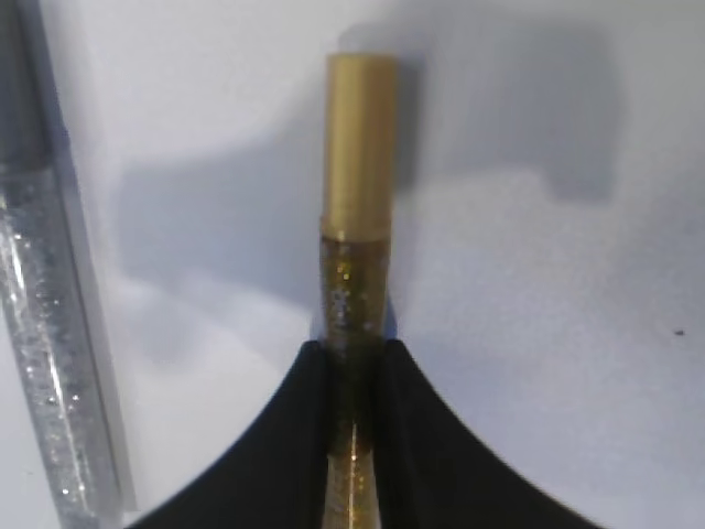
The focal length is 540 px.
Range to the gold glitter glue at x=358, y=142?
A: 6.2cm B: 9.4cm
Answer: B
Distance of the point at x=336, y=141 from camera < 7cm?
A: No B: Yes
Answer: A
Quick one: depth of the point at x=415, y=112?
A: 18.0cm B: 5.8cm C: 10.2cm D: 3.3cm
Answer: C
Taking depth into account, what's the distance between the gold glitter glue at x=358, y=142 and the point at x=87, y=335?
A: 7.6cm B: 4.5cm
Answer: A
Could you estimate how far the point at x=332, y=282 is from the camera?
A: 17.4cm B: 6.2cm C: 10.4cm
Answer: C
